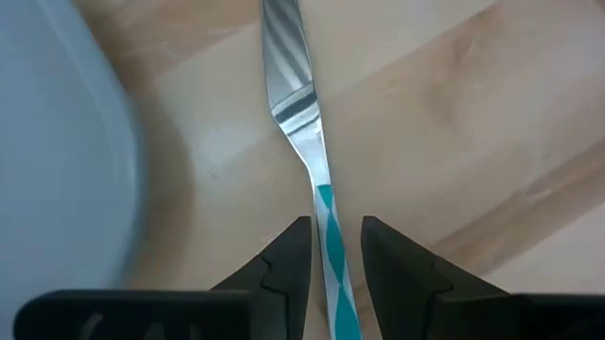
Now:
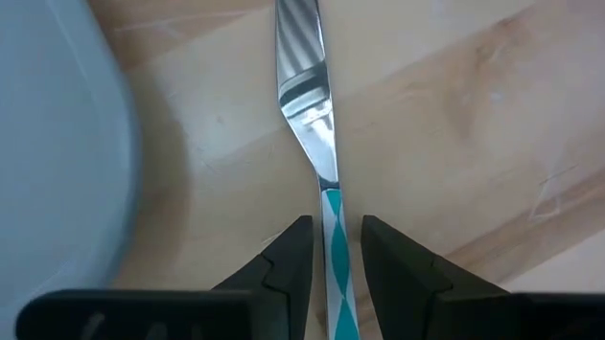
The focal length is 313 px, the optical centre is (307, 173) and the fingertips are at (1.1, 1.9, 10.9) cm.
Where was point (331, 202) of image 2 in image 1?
[323, 196]
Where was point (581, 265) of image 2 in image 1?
[576, 244]
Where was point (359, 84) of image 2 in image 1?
[343, 84]
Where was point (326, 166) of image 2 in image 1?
[318, 165]
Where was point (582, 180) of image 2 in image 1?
[570, 160]
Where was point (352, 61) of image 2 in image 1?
[335, 64]
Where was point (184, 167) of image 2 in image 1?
[187, 174]
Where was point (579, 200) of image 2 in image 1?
[569, 179]
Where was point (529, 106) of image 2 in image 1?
[510, 93]
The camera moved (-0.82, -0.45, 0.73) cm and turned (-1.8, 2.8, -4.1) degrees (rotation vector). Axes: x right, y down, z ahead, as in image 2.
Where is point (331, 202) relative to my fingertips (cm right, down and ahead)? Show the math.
In image 1: (323, 196)
Lens distortion: small
Corrected for the turn = (323, 196) rotated by (1.8, -2.8, 4.1) degrees = (306, 187)
Shift in x = 306 - 331 = -25 px
Pixels from centre = 306 - 307 = -1 px
Depth = (focal length · move right - pixels from centre · move ahead) / shift = (313 · (-0.82) - (-1) · 0.73) / (-25) = (-256.66 - (-0.73)) / (-25) = -255.93 / (-25) = 10.2 cm
Right of the camera = (x - centre x) · depth / focal length = (331 - 307) · 10.2 / 313 = 0.8 cm
Down from the camera = (y - centre y) · depth / focal length = (202 - 173) · 10.2 / 313 = 0.9 cm
Offset = (right, down, depth) - fingertips = (0.8, 0.9, 10.2) - (1.1, 1.9, 10.9) = (-0.3, -1.0, -0.7) cm
Between the fingers? maybe
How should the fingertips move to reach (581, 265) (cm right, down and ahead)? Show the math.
In image 1: (576, 244)
Lens distortion: small
Corrected for the turn = (576, 244) rotated by (1.8, -2.8, 4.1) degrees = (544, 249)
Shift in x = 544 - 581 = -37 px
Pixels from centre = 544 - 307 = 237 px
Depth = (focal length · move right - pixels from centre · move ahead) / shift = (313 · (-0.82) - 237 · 0.73) / (-37) = (-256.66 - 173.01) / (-37) = -429.67 / (-37) = 11.6 cm
Right of the camera ≈ 10.3 cm
Down from the camera ≈ 3.5 cm
Offset = (right, down, depth) - fingertips = (10.3, 3.5, 11.6) - (1.1, 1.9, 10.9) = (9.2, 1.6, 0.7) cm
Between the fingers? no
